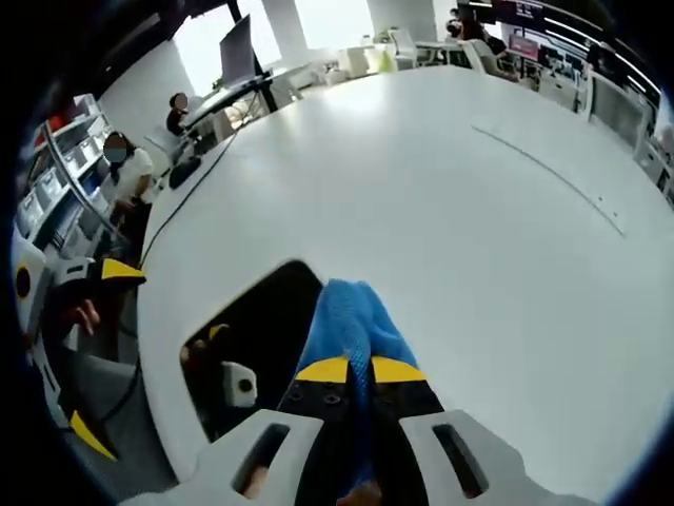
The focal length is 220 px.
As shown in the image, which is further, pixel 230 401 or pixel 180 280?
pixel 180 280

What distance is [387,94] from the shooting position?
0.397 meters

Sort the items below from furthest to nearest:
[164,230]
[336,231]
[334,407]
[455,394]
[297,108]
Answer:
[297,108] → [164,230] → [336,231] → [455,394] → [334,407]

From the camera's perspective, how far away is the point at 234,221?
0.239 metres

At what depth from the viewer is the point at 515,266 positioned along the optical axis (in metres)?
0.144

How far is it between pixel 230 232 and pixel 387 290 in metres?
0.189

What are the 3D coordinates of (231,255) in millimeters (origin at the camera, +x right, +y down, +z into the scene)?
(-126, -3, 209)

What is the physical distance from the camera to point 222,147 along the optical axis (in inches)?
16.69

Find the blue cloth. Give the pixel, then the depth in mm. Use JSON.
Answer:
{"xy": [348, 316], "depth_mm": 119}

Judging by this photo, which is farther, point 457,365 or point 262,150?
point 262,150

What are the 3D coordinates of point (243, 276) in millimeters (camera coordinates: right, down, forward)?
(-100, 17, 189)

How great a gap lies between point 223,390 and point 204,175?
394 mm

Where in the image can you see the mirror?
(258,322)

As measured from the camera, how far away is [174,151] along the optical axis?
5.213ft

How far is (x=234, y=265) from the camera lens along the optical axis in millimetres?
201

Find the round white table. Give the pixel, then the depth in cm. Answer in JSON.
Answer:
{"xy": [496, 211], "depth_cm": 17.5}

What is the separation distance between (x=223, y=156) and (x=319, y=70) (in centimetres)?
475.8

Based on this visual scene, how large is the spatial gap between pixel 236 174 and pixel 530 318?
0.412 meters

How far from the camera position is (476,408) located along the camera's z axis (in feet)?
0.326

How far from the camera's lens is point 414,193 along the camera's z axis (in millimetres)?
205
